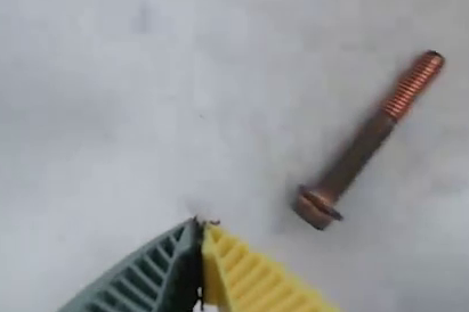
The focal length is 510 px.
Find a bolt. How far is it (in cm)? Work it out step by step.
Position in the image: (368, 140)
Opposite edges: (304, 220), (443, 65)
Apparent size = sqrt((443 - 304)^2 + (220 - 65)^2) = 208 px
Actual size: about 7.7 cm
Distance = focal length * actual size / apparent size = 510 * 7.7 / 208 = 18.9 cm
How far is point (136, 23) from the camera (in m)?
0.187
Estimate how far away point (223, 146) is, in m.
0.194
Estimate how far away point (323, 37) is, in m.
0.191
